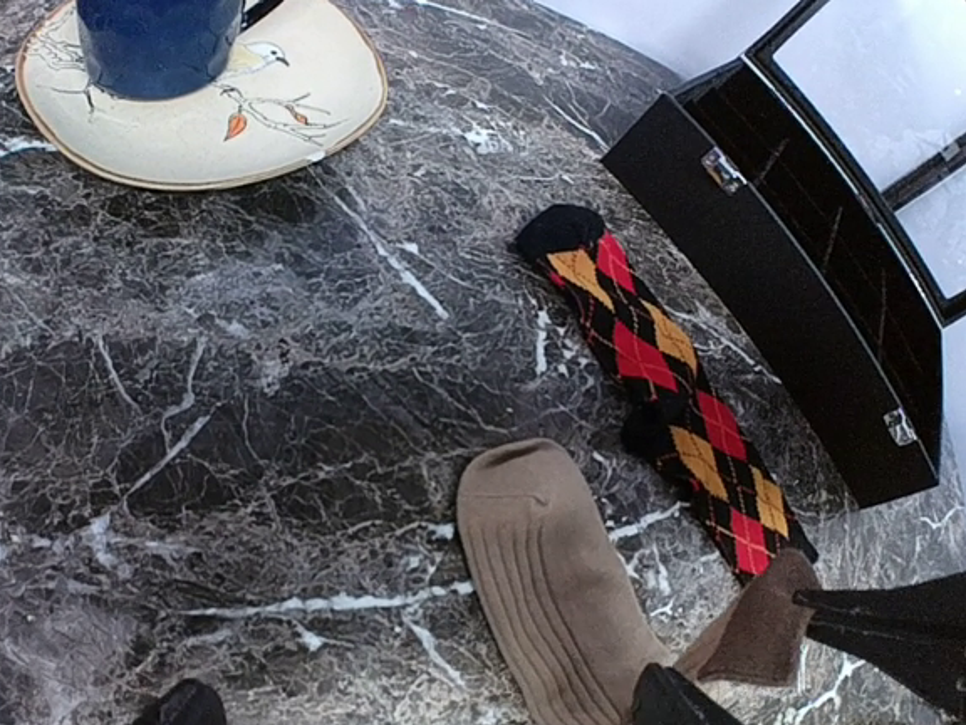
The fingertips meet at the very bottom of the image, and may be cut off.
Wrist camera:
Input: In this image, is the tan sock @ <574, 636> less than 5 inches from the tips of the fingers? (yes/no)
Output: No
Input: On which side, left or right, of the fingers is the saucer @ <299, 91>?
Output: The saucer @ <299, 91>? left.
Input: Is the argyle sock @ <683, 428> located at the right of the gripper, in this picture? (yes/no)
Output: Yes
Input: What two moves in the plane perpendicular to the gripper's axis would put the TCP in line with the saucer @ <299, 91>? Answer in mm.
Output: The alignment correction needed for the saucer @ <299, 91> in the gripper frame is 68 millimetres to the left and 130 millimetres up.
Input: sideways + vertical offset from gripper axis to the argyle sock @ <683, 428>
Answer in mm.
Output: You'd move 147 millimetres to the right and 48 millimetres down.
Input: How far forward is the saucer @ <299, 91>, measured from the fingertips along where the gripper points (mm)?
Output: Approximately 261 millimetres.
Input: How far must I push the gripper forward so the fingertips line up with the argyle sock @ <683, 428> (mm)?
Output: It's 208 millimetres.
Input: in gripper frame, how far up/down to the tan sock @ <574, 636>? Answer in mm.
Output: For the arm to point straight at the tan sock @ <574, 636>, its up/down shift in the gripper frame is 101 millimetres down.
